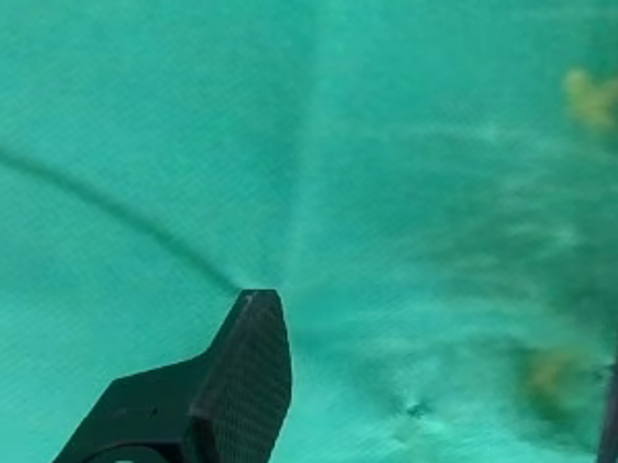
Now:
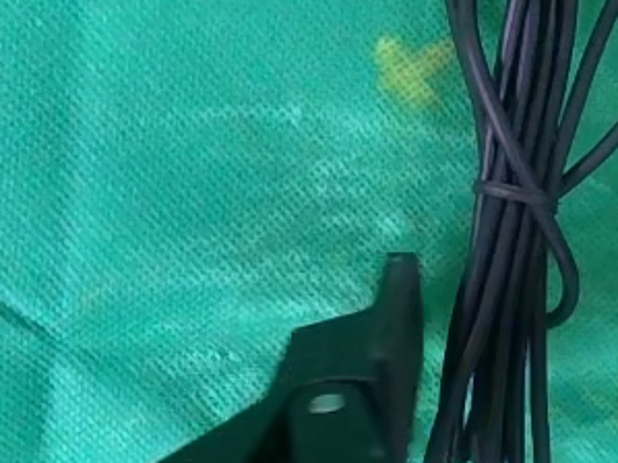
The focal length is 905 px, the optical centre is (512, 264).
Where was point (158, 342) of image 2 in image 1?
[358, 326]
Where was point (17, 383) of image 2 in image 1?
hidden
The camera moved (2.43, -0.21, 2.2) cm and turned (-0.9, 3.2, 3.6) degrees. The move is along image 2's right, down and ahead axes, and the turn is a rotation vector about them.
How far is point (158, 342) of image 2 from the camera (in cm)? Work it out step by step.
Match in image 1: (358, 326)
Lens distortion: small
Without the rotation = (358, 326) rotated by (0.9, -3.2, -3.6) degrees = (309, 324)
Parallax in x = 309 - 158 = 151 px
Pixels from centre = 309 - 512 = -203 px
Depth = (focal length * move right - pixels from centre * move ahead) / parallax = (905 * 2.43 - (-203) * 2.2) / 151 = (2199.15 - (-446.6)) / 151 = 2645.75 / 151 = 17.5 cm
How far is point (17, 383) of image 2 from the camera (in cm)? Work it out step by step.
Match in image 1: hidden, so can't triangulate
Depth ≈ 16.7 cm
